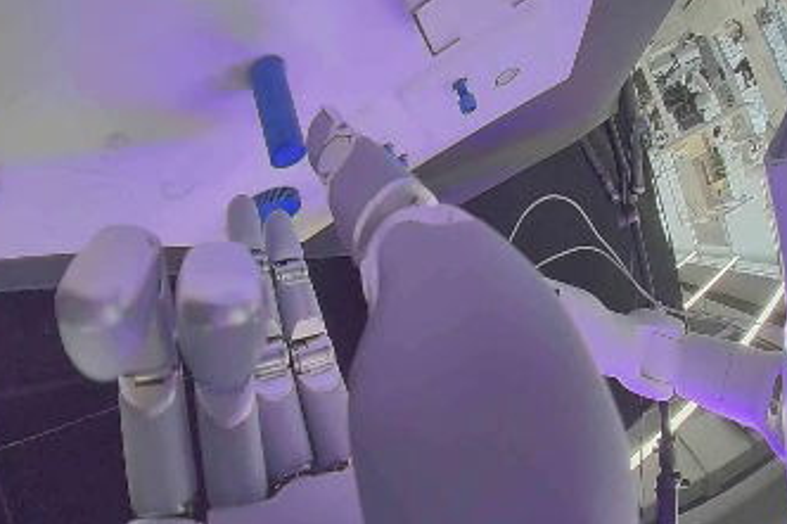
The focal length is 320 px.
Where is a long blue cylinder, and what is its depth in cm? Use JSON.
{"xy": [266, 77], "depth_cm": 12.7}
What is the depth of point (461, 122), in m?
0.292
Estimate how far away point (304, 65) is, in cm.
15.3
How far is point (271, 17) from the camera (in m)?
0.117
